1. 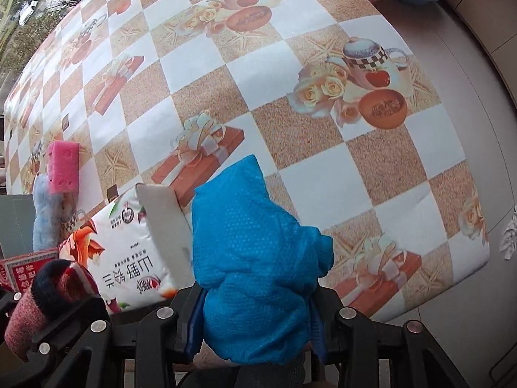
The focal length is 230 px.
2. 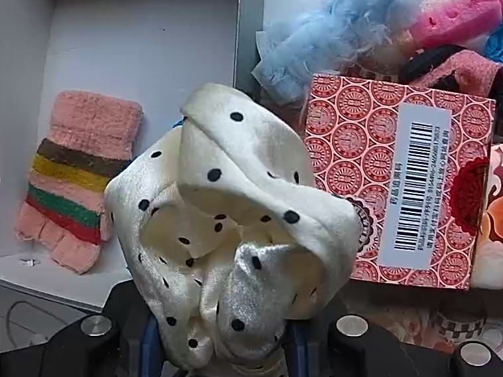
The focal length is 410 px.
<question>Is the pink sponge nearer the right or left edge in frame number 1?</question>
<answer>Left</answer>
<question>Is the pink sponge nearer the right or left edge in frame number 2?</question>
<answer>Right</answer>
